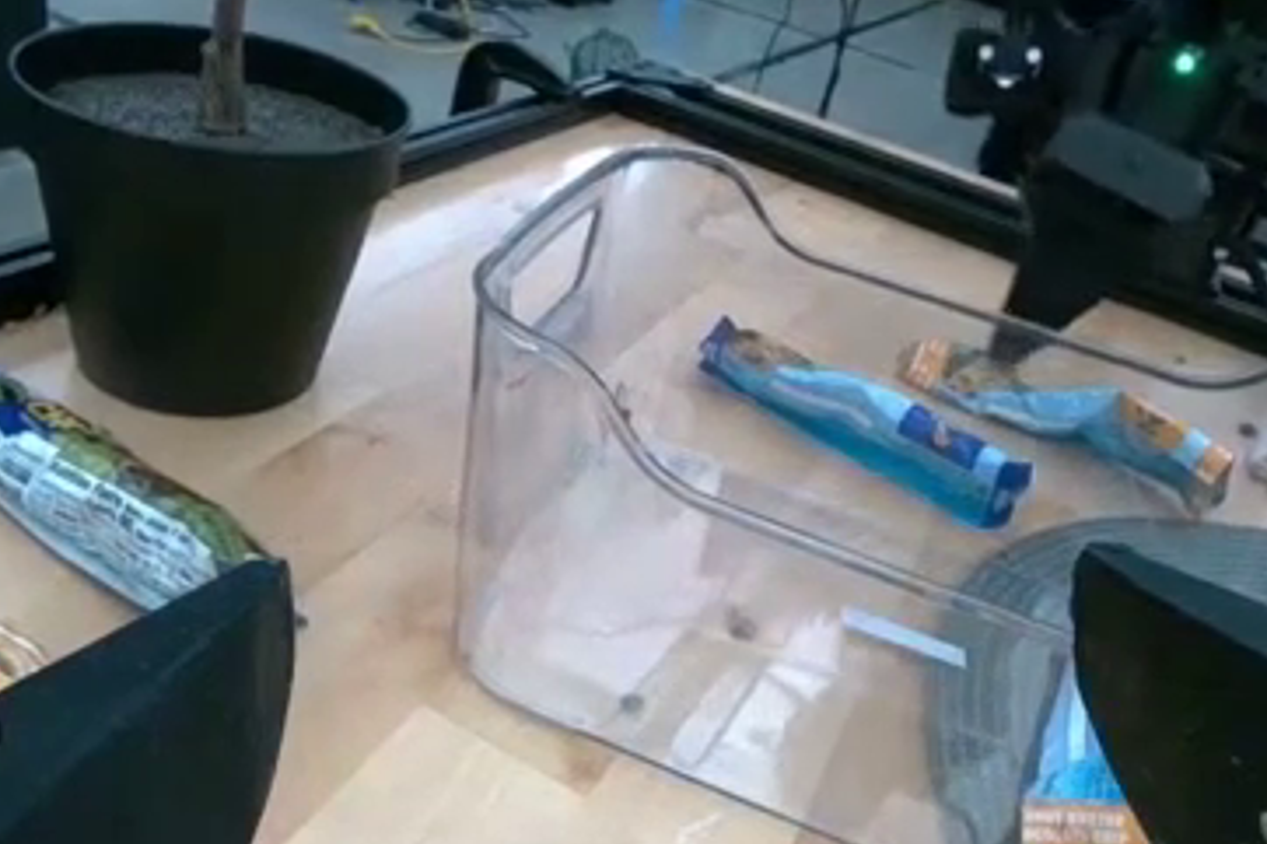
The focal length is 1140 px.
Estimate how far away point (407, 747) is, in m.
0.284
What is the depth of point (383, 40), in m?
4.089
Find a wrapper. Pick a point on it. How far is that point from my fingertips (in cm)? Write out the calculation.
Where the fingertips would meet: pixel (675, 589), depth ≈ 11.0 cm
Wrapper: pixel (859, 414), depth ≈ 43.6 cm
Forward = object depth - fingertip depth = 43.6 - 11.0 = 32.6 cm
Right of the fingertips ≈ 10.1 cm
Down from the fingertips ≈ -1.0 cm
Straight-line distance = √(forward² + right² + down²) = √(32.6² + 10.1² + (-1.0)²) = 34.1 cm
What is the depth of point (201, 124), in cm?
35.7
